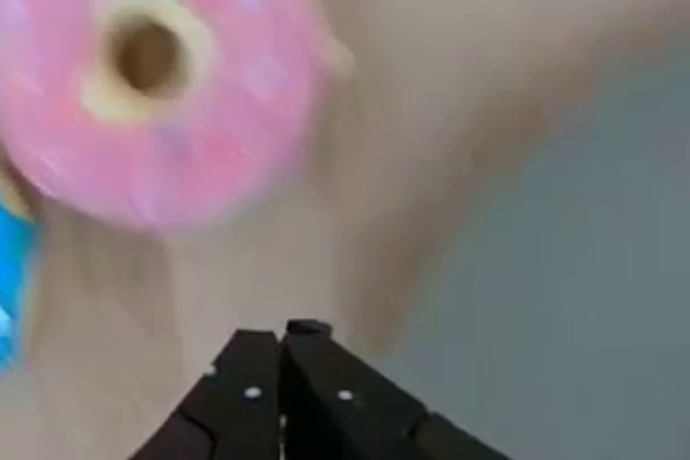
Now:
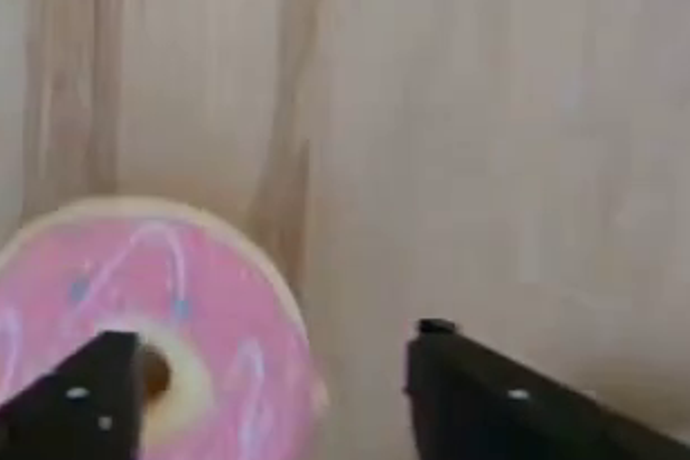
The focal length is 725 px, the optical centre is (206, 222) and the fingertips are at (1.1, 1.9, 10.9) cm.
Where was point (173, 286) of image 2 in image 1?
out of view
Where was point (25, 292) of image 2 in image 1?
out of view
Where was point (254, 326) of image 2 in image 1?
out of view
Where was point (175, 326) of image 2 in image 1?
out of view
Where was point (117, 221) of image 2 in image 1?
out of view
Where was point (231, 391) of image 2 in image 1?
[232, 31]
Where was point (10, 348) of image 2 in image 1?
[23, 34]
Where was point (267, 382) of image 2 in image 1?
[269, 20]
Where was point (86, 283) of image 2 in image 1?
out of view
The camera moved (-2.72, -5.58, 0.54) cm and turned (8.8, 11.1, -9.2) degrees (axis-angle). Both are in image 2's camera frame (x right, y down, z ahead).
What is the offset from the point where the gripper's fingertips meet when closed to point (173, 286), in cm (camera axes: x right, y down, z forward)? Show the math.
In image 1: out of view, so can't triangulate
Depth by eye ≈ 16.2 cm
Right of the camera = (x - centre x) * depth / focal length = (173 - 206) * 16.2 / 725 = -0.7 cm
Down from the camera = (y - centre y) * depth / focal length = (286 - 222) * 16.2 / 725 = 1.4 cm
From the fingertips = (right, down, depth) - fingertips = (-0.7, 1.4, 16.2) - (1.1, 1.9, 10.9) = (-1.8, -0.5, 5.3) cm
Between the fingers? no
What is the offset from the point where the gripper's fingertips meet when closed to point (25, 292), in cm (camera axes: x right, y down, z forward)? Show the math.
In image 1: out of view, so can't triangulate
Depth by eye ≈ 16.1 cm
Right of the camera = (x - centre x) * depth / focal length = (25 - 206) * 16.1 / 725 = -4.0 cm
Down from the camera = (y - centre y) * depth / focal length = (292 - 222) * 16.1 / 725 = 1.6 cm
From the fingertips = (right, down, depth) - fingertips = (-4.0, 1.6, 16.1) - (1.1, 1.9, 10.9) = (-5.1, -0.3, 5.2) cm
Between the fingers? no
